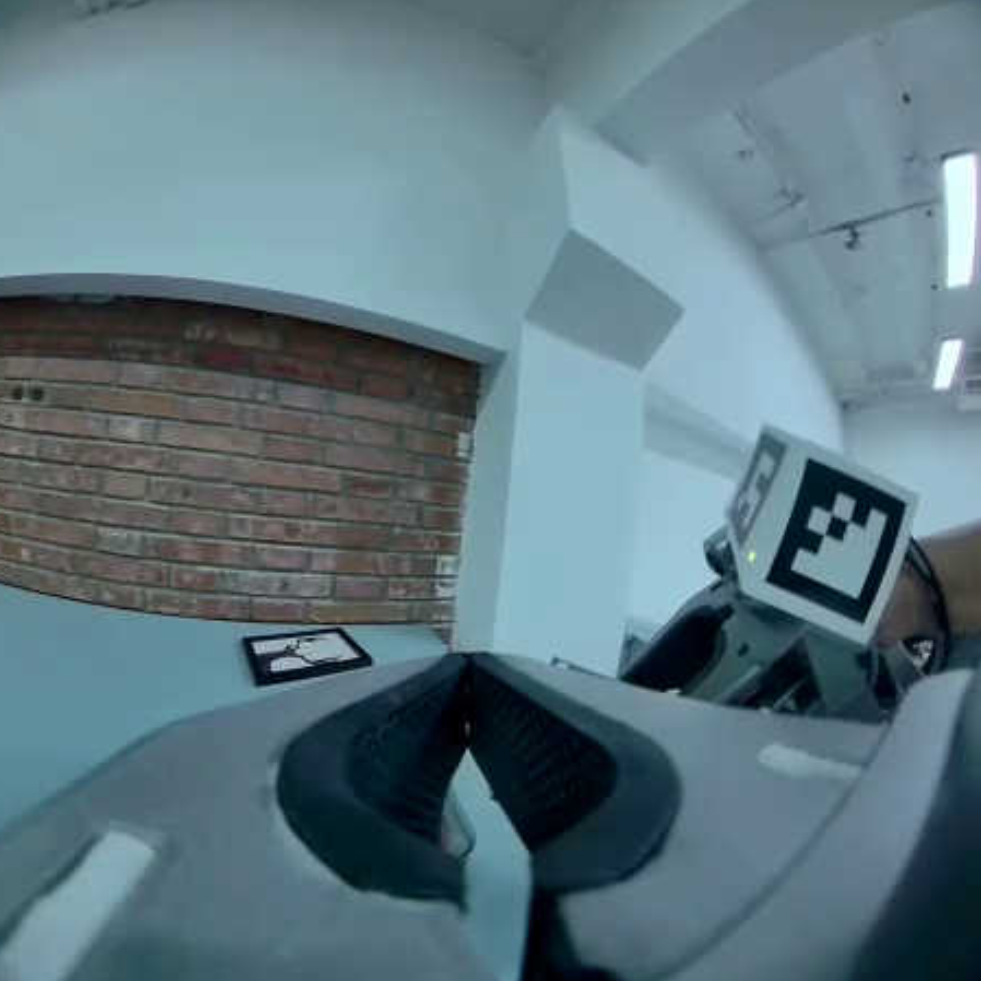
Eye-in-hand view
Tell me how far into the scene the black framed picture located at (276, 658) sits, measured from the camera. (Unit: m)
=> Estimated at 0.483 m.
